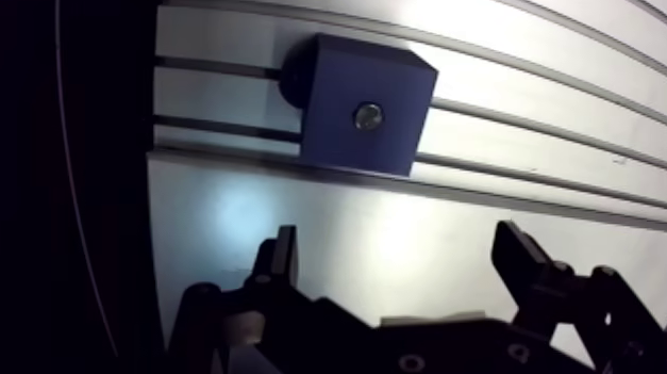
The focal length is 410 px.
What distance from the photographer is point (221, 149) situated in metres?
0.332

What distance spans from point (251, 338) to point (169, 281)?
0.968 feet

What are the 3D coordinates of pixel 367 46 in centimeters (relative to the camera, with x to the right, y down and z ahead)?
(2.4, -9.8, 27.4)

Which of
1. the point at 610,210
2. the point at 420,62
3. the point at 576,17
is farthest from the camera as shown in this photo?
the point at 610,210

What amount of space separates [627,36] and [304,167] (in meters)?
0.330

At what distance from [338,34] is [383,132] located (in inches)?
3.59

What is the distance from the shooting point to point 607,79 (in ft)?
1.028

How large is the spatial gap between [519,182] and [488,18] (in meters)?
0.160

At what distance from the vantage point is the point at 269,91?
30.9 centimetres

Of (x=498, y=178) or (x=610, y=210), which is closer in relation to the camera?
(x=498, y=178)

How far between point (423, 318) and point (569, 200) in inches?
8.06

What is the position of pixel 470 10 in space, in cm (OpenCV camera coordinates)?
(10.7, -13.7, 28.4)

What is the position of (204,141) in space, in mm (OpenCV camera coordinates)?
(-107, -38, 327)

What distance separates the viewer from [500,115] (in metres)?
0.336

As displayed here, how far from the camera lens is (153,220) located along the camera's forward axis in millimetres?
345

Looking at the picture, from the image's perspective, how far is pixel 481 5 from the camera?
28.2 centimetres

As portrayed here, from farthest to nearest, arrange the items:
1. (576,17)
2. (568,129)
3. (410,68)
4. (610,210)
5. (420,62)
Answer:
(610,210) > (568,129) > (576,17) > (420,62) > (410,68)

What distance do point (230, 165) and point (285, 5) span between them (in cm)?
13.6

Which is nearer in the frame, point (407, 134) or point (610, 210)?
point (407, 134)

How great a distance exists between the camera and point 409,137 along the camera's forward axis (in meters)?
0.259

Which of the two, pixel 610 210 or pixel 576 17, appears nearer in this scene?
pixel 576 17

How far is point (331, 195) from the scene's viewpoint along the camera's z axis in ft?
1.137

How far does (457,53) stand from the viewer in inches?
11.86
